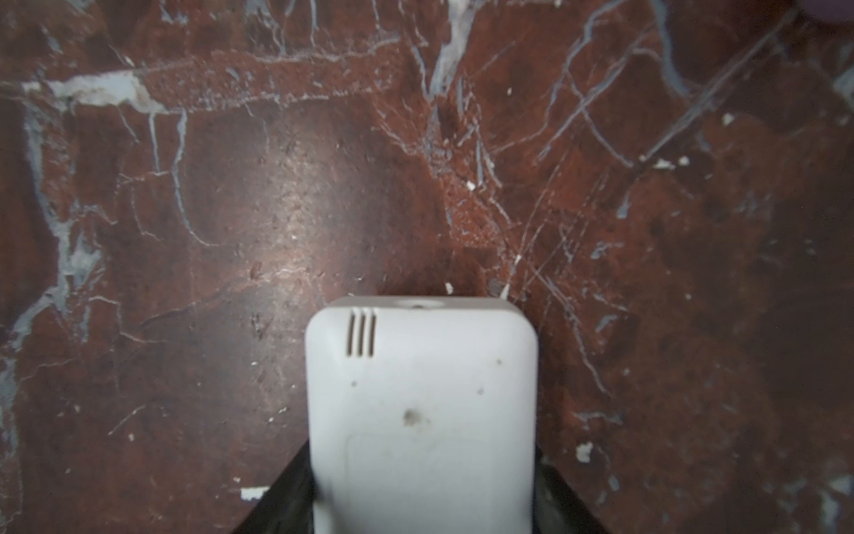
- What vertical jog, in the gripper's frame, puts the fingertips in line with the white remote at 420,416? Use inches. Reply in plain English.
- 1.2 inches up in the wrist view.
